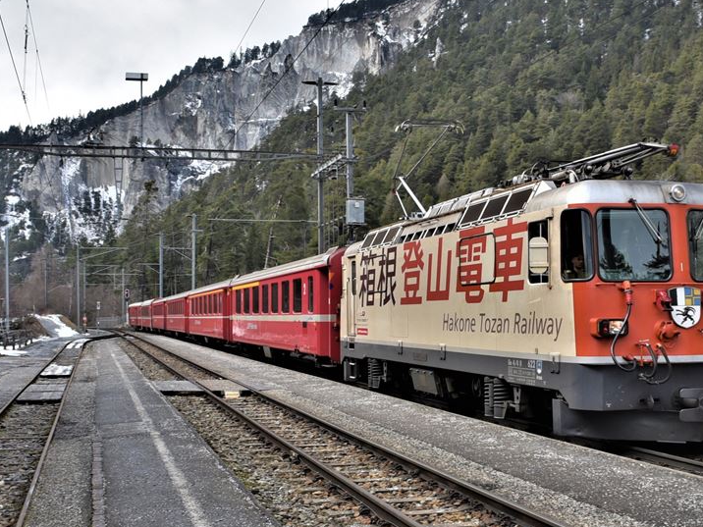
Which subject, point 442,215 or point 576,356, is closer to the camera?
point 576,356

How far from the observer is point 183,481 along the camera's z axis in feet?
26.6

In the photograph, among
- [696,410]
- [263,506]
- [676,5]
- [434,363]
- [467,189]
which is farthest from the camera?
[676,5]

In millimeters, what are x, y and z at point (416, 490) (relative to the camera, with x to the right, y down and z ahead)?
(585, 2060, 7688)

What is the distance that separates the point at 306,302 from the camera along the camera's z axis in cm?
2010

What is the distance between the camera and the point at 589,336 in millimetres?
9035

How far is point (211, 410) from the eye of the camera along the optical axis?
13.9 meters

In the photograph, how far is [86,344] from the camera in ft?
143

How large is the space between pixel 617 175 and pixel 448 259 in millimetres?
2765

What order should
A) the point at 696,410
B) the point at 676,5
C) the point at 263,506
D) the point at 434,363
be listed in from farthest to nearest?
the point at 676,5, the point at 434,363, the point at 696,410, the point at 263,506

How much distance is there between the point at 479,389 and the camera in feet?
39.9

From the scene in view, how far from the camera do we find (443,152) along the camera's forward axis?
178 feet

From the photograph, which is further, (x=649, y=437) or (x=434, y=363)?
(x=434, y=363)

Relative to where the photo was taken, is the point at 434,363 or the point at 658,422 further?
the point at 434,363

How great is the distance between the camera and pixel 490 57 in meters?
80.0

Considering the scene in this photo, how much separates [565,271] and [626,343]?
3.23 feet

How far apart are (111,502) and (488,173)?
1743 inches

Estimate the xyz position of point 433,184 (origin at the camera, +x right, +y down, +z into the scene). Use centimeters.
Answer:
(557, -539, 5779)

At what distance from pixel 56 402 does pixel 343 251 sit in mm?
6941

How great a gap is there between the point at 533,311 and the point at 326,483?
3340 mm

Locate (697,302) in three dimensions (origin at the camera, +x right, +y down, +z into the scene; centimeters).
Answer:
(371, 42, 933)

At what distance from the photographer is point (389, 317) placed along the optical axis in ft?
47.5

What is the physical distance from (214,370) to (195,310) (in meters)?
16.2
